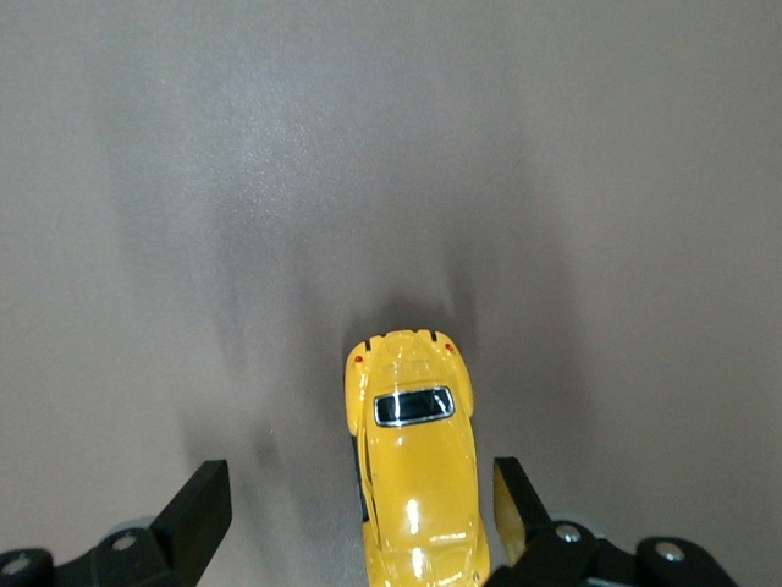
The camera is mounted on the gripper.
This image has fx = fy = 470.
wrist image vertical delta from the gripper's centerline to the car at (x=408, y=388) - Up: 0.028 meters.
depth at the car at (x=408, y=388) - 0.164 meters.
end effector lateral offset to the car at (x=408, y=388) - Right: 0.016 meters.
